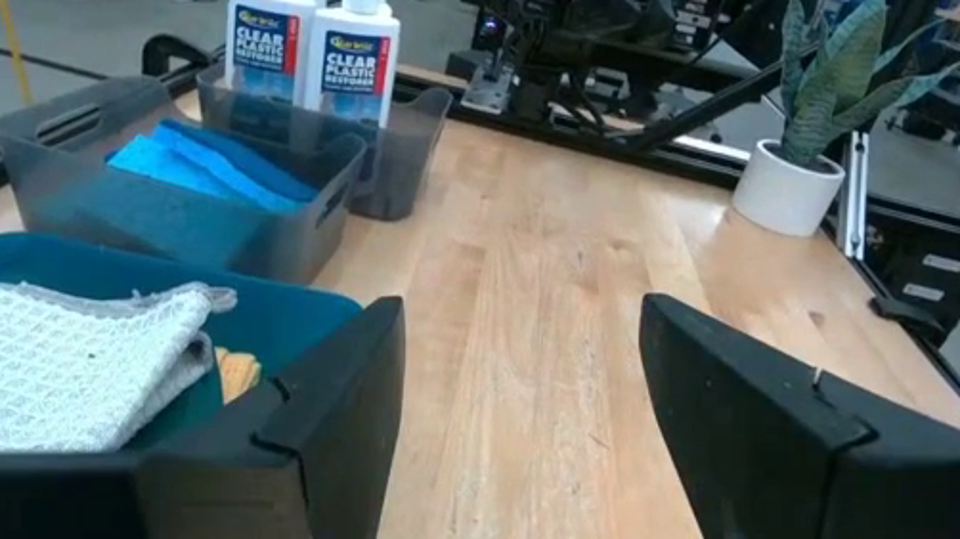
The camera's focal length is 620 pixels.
lateral correction for the cloth at (25, 369) ... left
approach-axis distance from the gripper tips to the cloth at (25, 369) (m) ... 0.08
the cloth at (25, 369) up/down from approach axis (gripper frame) (m; use signs: + is down) ... +0.07
